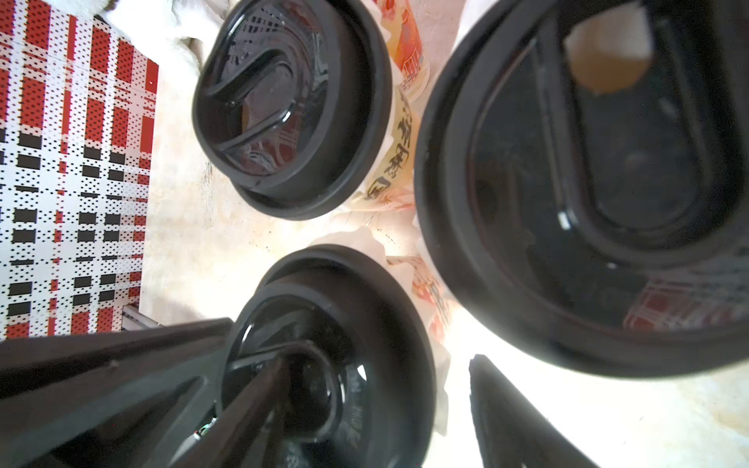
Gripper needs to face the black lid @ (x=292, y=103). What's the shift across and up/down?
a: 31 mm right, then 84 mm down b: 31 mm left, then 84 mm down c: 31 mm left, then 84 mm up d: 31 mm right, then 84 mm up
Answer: c
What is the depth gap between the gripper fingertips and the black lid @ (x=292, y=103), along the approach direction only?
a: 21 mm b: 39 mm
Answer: b
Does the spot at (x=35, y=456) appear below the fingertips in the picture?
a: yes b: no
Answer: a
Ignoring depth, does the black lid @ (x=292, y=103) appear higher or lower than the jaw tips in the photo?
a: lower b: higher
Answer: b
